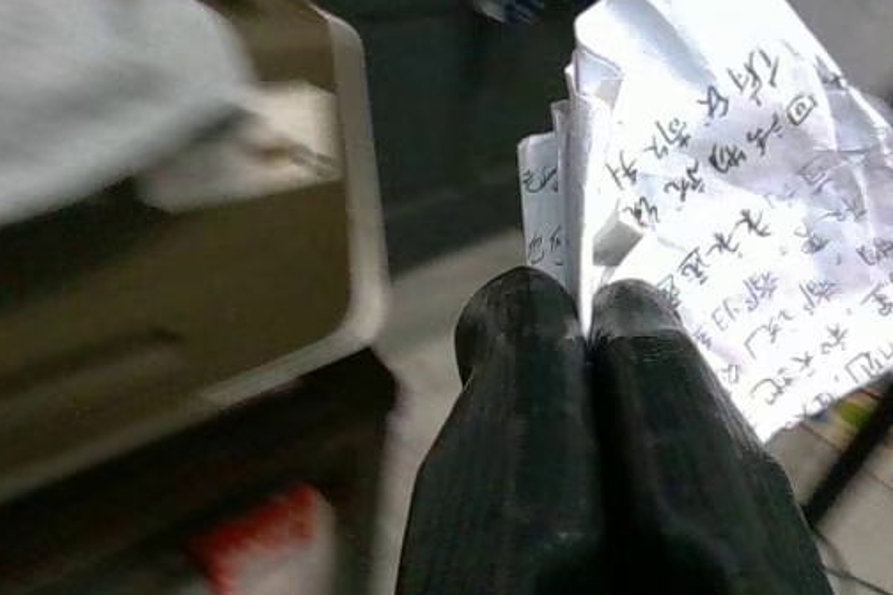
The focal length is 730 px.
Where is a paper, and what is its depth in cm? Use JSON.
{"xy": [734, 177], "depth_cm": 11.7}
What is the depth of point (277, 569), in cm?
88.4
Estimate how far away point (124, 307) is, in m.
0.340
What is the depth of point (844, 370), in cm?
12.5
